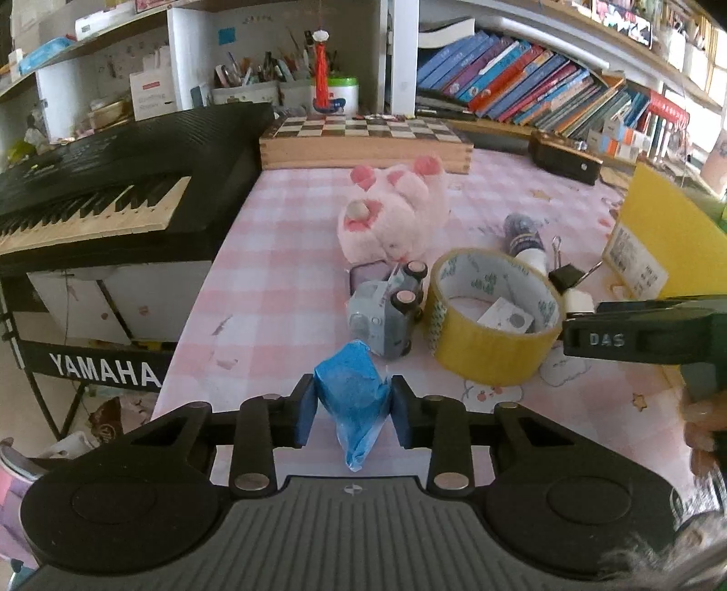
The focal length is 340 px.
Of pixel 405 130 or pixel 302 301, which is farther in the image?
pixel 405 130

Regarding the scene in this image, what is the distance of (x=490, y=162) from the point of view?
478 millimetres

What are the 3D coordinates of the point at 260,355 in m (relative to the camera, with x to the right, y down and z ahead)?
(-0.057, 0.033, 0.206)

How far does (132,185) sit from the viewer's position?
1.226 ft

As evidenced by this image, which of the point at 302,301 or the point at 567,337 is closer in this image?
the point at 567,337

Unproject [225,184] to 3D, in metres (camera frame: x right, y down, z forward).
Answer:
(-0.140, -0.132, 0.347)

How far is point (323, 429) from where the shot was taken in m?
0.171

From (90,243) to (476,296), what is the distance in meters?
0.408

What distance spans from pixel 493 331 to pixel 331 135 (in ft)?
1.128

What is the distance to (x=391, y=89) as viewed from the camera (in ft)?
1.576

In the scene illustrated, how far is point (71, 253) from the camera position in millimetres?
311

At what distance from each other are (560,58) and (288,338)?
747 millimetres

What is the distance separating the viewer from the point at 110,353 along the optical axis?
0.649 meters

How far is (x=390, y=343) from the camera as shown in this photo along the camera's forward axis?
19.2cm

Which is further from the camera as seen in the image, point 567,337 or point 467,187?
point 467,187

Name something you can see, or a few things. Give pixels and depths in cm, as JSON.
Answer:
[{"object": "crumpled blue packet", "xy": [350, 382], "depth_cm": 13.9}, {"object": "black keyboard", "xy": [114, 182], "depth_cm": 37.6}]

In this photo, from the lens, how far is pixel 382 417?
5.19 inches

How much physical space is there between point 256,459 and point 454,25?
2.136ft
